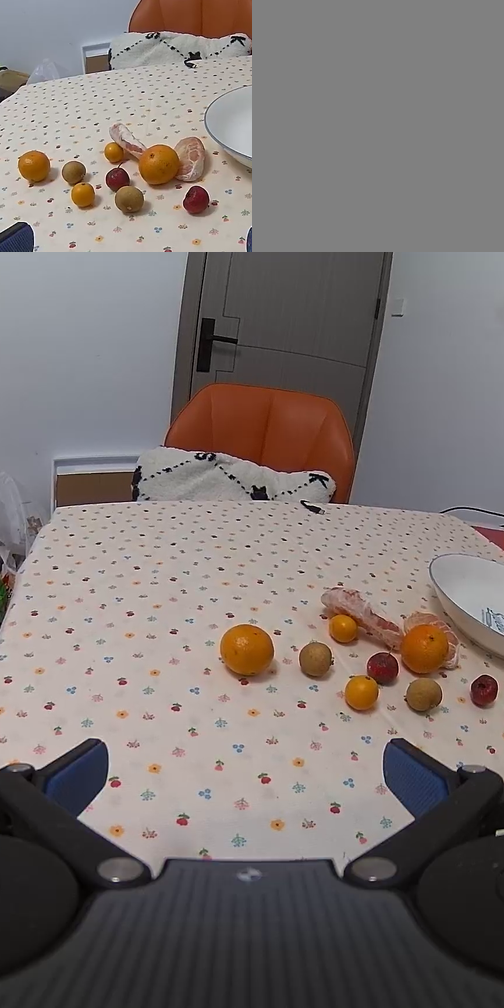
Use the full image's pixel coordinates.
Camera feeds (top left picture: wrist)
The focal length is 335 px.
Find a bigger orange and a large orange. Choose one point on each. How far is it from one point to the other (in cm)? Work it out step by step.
Bigger orange: at (159, 164), depth ≈ 33.5 cm
Large orange: at (34, 166), depth ≈ 38.0 cm
Difference in the image plane ≈ 14.4 cm
Depth difference = 38.0 − 33.5 = 4.5 cm
Straight-line distance = √(difference in the image plane² + depth difference²) = √(14.4² + 4.5²) = 15.1 cm
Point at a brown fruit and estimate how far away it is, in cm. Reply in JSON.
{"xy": [74, 172], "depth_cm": 37.1}
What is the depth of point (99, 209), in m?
0.34
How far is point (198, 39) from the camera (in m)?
1.01
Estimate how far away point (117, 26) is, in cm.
183.8
